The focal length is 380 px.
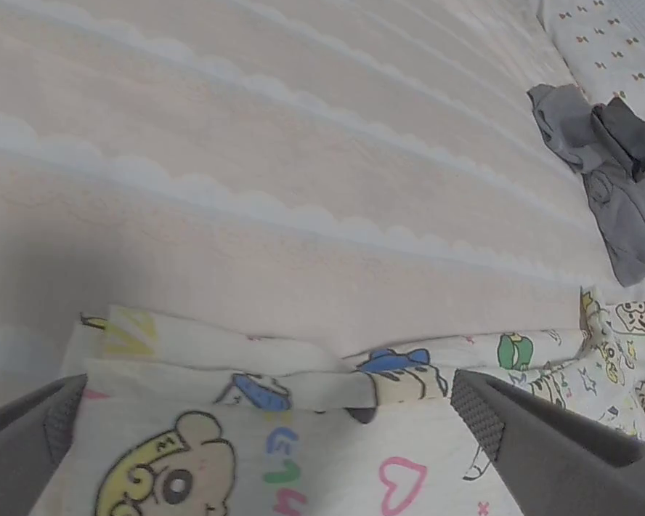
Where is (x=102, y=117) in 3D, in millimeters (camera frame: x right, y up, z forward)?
(-93, 58, 135)

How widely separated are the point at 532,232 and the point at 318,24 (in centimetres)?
26.1

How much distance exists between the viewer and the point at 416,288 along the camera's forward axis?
0.695 ft

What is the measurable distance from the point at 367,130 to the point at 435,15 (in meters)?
0.302

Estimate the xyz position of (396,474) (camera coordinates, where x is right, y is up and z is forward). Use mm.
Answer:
(27, -77, 128)

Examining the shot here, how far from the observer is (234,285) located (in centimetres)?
15.1

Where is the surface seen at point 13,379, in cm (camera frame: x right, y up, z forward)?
(-9.4, -4.2, 9.4)

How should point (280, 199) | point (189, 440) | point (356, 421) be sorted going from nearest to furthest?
1. point (189, 440)
2. point (356, 421)
3. point (280, 199)

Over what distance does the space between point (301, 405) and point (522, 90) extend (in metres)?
0.576

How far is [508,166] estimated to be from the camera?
34.9 centimetres

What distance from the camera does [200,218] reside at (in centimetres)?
15.0

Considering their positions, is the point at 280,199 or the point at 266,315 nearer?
the point at 266,315

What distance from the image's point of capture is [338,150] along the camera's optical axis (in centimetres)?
21.2

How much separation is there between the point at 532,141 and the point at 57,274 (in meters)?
0.501

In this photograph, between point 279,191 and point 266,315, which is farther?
point 279,191

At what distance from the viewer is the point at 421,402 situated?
0.463 feet

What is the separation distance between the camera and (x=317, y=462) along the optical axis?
0.112 m

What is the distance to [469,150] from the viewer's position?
0.309 m

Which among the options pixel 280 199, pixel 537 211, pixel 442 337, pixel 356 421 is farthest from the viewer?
pixel 537 211

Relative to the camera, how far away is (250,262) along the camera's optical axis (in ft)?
0.519

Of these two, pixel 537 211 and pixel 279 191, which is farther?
pixel 537 211

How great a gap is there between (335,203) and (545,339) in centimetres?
19.2
